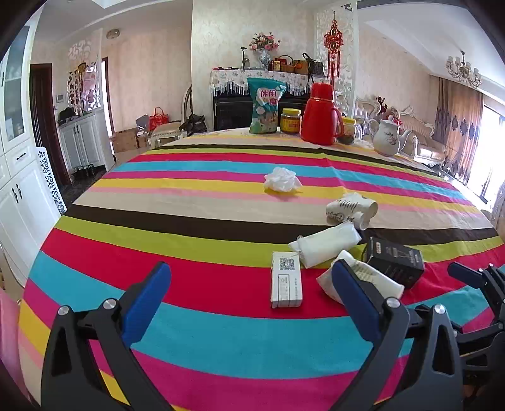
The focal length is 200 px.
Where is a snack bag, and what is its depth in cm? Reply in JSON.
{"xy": [265, 105], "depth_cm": 66.9}
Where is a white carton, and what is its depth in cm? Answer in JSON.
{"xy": [285, 279], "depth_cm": 19.1}
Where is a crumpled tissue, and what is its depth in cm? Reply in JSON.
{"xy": [282, 179], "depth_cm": 35.4}
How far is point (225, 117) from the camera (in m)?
2.04
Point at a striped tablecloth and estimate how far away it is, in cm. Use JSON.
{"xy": [201, 335], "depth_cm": 15.1}
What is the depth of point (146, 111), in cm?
312.1
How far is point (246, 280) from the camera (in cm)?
20.8
